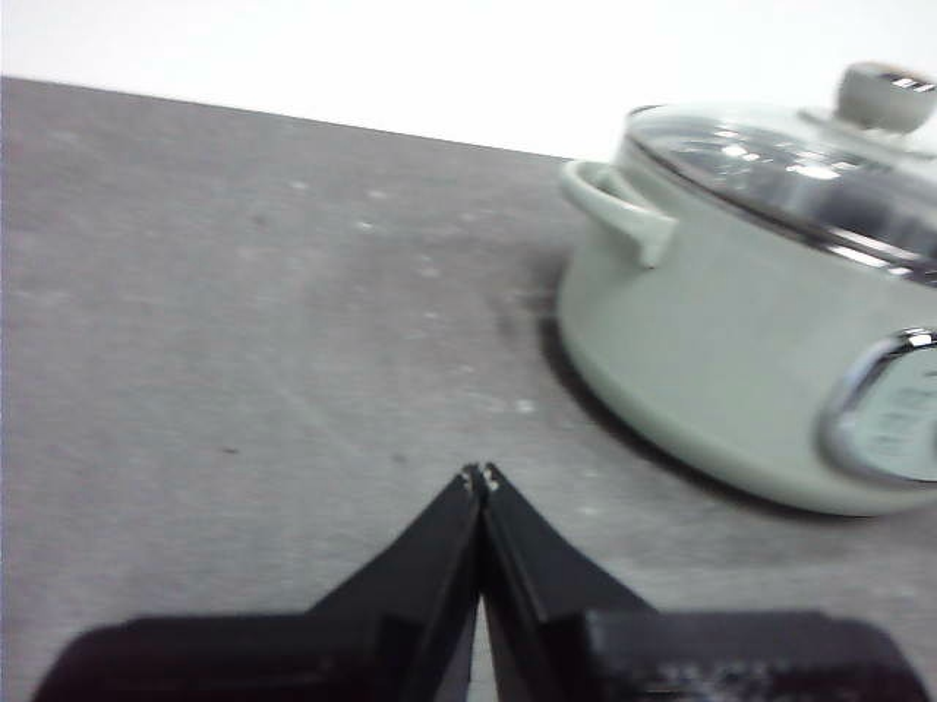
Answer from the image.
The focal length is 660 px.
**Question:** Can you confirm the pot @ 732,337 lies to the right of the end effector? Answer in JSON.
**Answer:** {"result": true}

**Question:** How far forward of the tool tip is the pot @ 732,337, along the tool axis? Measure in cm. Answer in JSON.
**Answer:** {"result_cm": 15.8}

